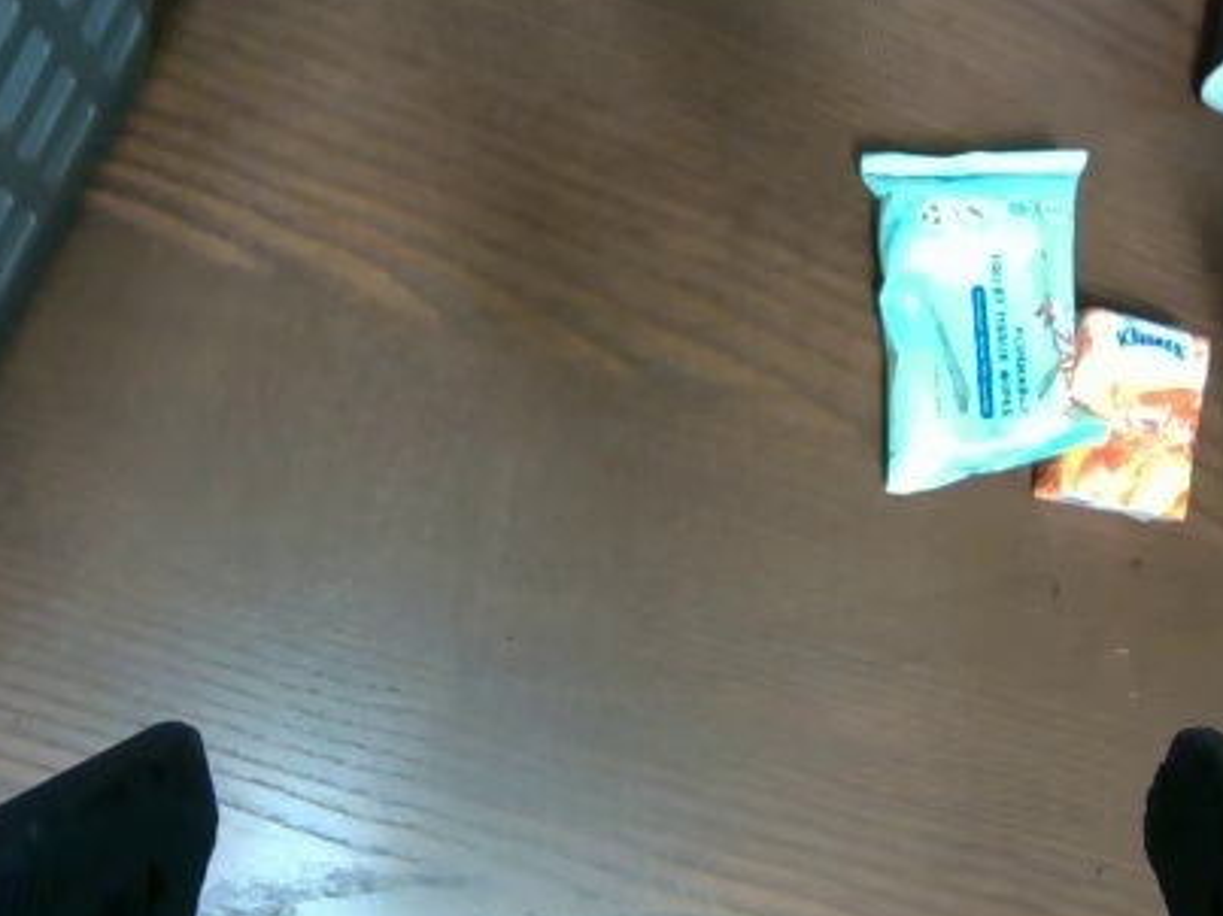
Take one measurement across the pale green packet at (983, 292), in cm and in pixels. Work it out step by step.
Physical size ~ 12.2 cm
Edges: (973, 154), (997, 469)
Apparent size = sqrt((997 - 973)**2 + (469 - 154)**2) = 316 px
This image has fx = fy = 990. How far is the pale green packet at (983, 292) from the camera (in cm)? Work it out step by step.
Distance = focal length * physical size / apparent size = 990 * 12.2 / 316 = 38.2 cm
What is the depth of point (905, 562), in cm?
38.2
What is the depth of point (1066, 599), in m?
0.396
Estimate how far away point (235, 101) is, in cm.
33.8
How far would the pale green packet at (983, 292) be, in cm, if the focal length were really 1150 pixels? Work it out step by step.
Distance = focal length * physical size / apparent size = 1150 * 12.2 / 316 = 44.4 cm
